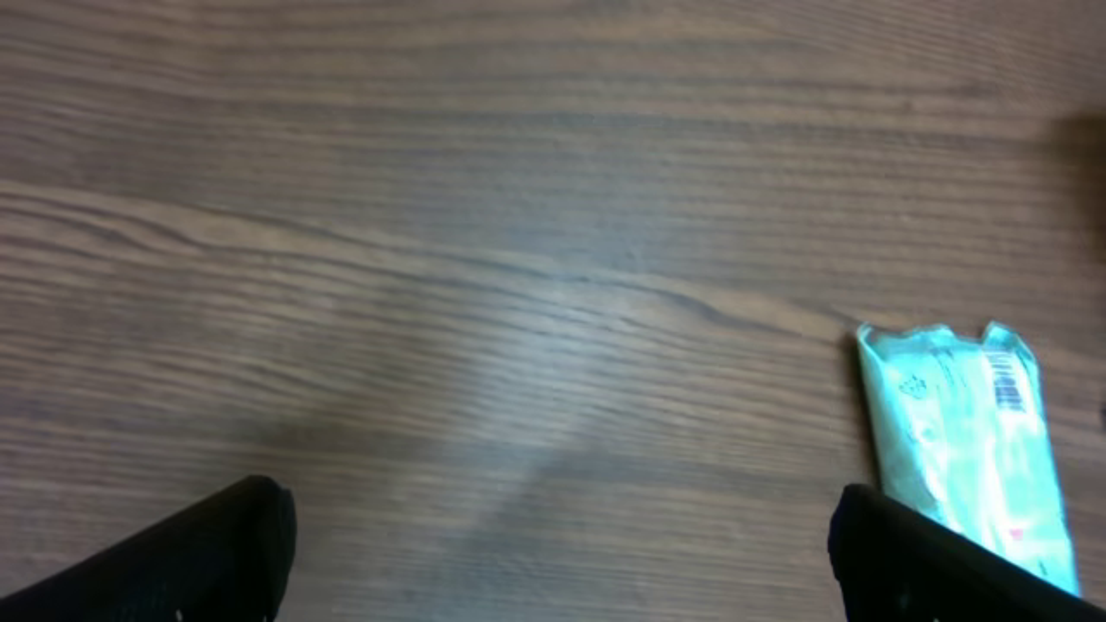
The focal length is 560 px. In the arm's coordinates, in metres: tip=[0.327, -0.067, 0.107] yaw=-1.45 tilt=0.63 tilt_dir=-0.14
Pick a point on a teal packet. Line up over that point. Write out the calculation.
Teal packet: at (954, 386)
Where the gripper would land: (492, 447)
Error right in the image ≈ 0.179 m
Error up in the image ≈ 0.025 m
Image right, in the arm's axes = (cos(yaw), sin(yaw)) = (cos(-1.45), sin(-1.45)) = (0.121, -0.993)
Image up, in the arm's axes = (-sin(yaw), cos(yaw)) = (0.993, 0.121)
Move = error right × image right + error up × image up = 0.179 × (0.121, -0.993) + 0.025 × (0.993, 0.121) = (0.046, -0.175) m
Target = tip + move = (0.327, -0.067) + (0.046, -0.175) = (0.373, -0.242) m
Length of the move = √(0.046² + (-0.175)²) = 0.181 m
Lined up already (within 0.02 m)? 0.181 ≥ 0.02, so no
